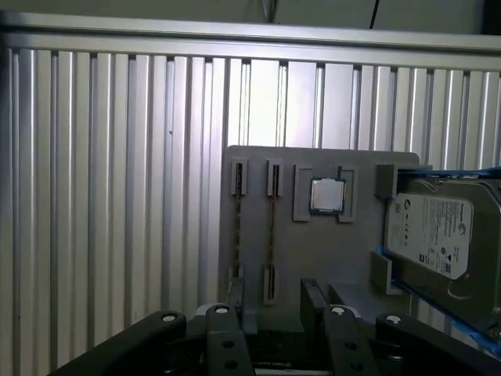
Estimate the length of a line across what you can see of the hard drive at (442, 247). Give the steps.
Physical span ~ 10.1 cm
Edge pixels: (442, 176), (442, 309)
Span in the image = 309 - 176 = 133 px
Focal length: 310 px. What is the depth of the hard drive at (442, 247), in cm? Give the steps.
Depth = focal length * physical span / span in the image = 310 * 10.1 / 133 = 23.5 cm
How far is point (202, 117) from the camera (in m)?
0.33
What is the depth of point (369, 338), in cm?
10.9
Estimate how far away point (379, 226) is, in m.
0.33
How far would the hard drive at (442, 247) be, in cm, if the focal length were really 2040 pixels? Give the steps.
Depth = focal length * physical span / span in the image = 2040 * 10.1 / 133 = 154.9 cm
